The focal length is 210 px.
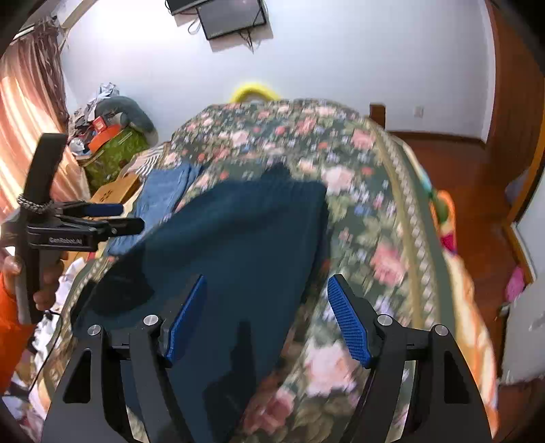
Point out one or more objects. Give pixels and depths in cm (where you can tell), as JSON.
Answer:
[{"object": "floral bedspread", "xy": [382, 211], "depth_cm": 28.4}, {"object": "dark teal pants", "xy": [238, 239]}]

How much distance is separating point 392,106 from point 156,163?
1.579 meters

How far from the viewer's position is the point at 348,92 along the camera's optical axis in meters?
1.168

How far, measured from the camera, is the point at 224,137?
585 mm

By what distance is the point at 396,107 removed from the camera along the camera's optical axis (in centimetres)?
117.4

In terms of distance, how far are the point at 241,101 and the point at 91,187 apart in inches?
55.13

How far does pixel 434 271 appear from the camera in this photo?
0.684 ft

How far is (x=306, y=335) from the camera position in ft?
0.617

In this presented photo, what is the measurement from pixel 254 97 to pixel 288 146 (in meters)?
1.065

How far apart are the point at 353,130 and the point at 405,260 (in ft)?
1.040

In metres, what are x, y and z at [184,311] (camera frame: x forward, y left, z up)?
(0.075, 0.033, -0.033)

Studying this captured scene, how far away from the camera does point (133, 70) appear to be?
103.5cm

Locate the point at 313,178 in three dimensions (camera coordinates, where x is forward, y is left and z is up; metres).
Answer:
(0.336, -0.077, 0.080)

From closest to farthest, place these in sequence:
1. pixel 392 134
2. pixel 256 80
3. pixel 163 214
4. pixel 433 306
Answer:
pixel 433 306, pixel 163 214, pixel 256 80, pixel 392 134

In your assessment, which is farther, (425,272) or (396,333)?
(425,272)

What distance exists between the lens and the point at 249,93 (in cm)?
123.0

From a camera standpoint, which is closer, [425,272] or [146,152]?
[425,272]

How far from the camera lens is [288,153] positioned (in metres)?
0.413
